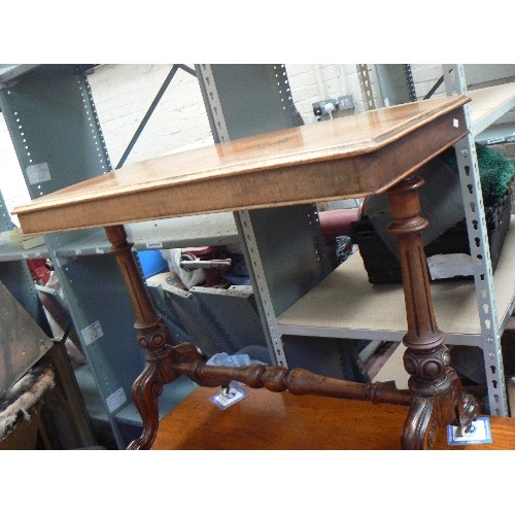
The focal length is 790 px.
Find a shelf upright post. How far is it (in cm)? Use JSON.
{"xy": [480, 252], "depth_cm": 197.0}
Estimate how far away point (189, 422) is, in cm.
258.0
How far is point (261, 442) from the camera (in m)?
2.373
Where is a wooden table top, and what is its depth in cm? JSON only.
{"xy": [261, 170], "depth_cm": 155.8}
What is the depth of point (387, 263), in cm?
242.7
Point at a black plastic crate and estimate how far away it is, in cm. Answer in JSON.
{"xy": [441, 244], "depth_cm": 226.3}
